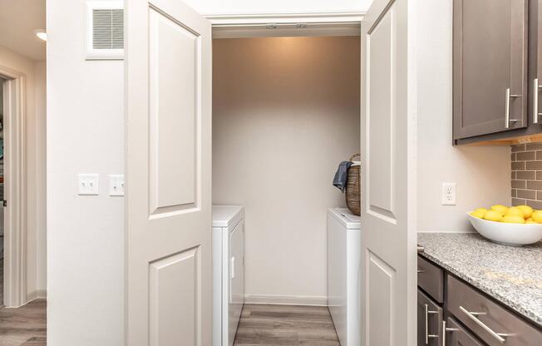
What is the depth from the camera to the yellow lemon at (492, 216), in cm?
129.8
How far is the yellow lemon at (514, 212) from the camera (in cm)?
125.3
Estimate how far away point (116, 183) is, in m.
1.63
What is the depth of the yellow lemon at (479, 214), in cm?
139.0
